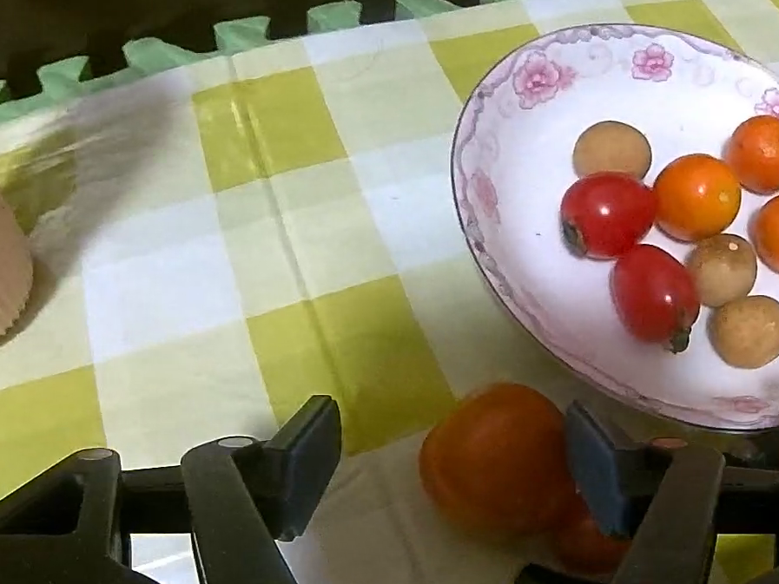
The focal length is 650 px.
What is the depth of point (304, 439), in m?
0.116
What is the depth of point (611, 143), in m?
0.233
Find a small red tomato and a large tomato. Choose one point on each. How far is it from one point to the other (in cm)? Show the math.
Small red tomato: pixel (605, 212), depth ~ 21.3 cm
Large tomato: pixel (494, 470), depth ~ 15.7 cm
Offset in the image plane ~ 8.0 cm
Depth offset = 21.3 - 15.7 = 5.6 cm
Distance = sqrt(offset in the image plane**2 + depth offset**2) = sqrt(8.0**2 + 5.6**2) = 9.8 cm
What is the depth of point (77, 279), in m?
0.209
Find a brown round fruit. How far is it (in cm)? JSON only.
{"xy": [721, 266], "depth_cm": 21.0}
